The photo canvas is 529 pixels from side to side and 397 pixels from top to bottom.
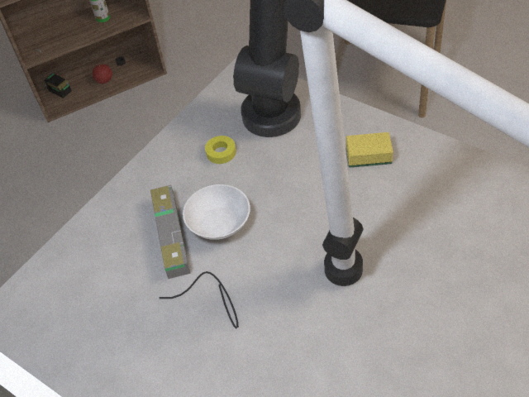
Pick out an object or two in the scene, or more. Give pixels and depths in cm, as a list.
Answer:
- bowl (216, 212): 143.8 cm

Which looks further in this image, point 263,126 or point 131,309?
point 263,126

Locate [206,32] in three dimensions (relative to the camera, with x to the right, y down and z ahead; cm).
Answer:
(-26.3, -74.9, 330.5)

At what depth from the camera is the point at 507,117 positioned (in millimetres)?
792

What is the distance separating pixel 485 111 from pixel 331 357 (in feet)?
1.865

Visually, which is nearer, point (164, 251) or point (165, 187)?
point (164, 251)

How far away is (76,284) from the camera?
1365 millimetres

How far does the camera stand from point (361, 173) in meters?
1.472

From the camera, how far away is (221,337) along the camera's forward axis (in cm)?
126.6

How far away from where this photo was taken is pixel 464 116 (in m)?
2.825

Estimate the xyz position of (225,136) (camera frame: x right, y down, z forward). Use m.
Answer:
(-0.083, -0.130, 1.546)

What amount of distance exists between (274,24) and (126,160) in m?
1.549

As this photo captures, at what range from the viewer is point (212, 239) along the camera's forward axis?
1.371m

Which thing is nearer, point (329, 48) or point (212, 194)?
point (329, 48)

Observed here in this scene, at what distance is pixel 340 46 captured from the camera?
315.6cm

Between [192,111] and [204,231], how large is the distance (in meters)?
0.348

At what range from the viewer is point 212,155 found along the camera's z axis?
151.5 centimetres

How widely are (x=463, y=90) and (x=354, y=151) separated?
65.3 centimetres
